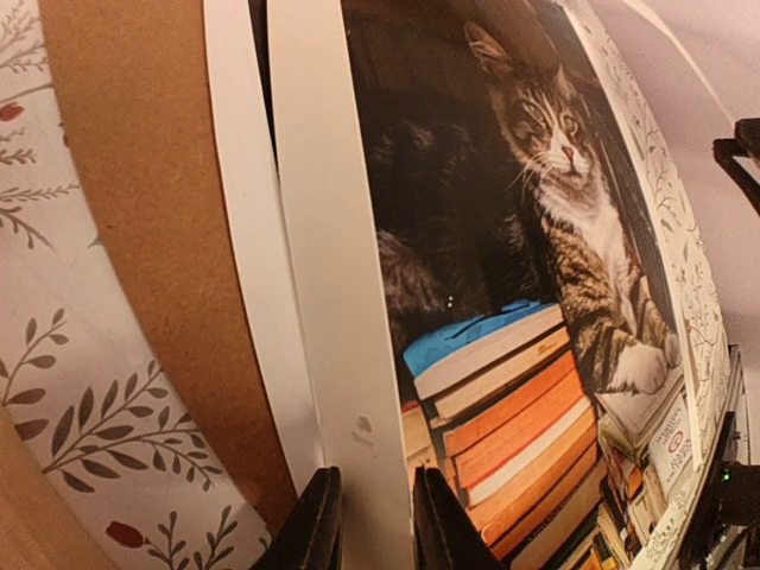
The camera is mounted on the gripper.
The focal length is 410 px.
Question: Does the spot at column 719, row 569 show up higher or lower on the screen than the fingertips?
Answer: lower

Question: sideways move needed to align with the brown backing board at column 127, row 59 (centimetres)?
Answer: left: 7.3 centimetres

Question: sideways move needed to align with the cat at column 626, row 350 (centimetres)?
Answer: right: 13.5 centimetres

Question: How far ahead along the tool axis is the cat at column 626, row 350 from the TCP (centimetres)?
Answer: 9.2 centimetres

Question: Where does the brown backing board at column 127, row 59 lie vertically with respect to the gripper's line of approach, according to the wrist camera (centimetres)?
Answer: up: 10.6 centimetres

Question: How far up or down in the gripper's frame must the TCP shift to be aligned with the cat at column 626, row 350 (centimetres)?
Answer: down: 2.9 centimetres

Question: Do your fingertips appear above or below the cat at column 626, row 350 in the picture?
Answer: below

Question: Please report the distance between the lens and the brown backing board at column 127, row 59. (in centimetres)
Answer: 9.1 centimetres

